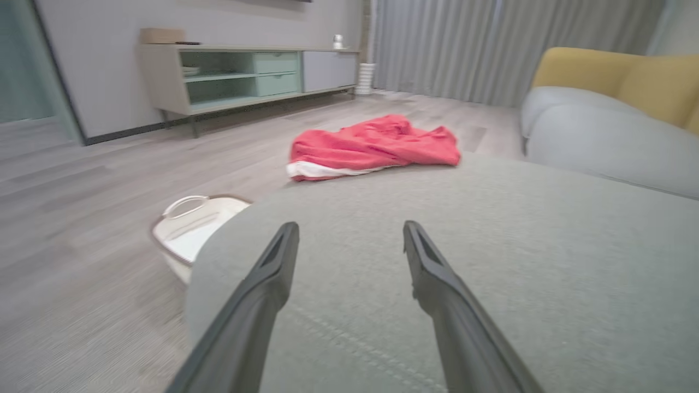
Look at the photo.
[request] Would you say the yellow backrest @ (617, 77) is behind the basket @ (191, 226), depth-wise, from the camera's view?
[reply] yes
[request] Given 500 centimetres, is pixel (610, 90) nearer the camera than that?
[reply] yes
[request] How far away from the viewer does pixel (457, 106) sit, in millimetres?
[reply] The depth is 3037 millimetres.
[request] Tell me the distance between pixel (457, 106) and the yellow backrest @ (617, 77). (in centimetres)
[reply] Close to 137.0 centimetres.
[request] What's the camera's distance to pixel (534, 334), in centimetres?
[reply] Around 19.0 centimetres.
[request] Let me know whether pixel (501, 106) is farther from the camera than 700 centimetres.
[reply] no
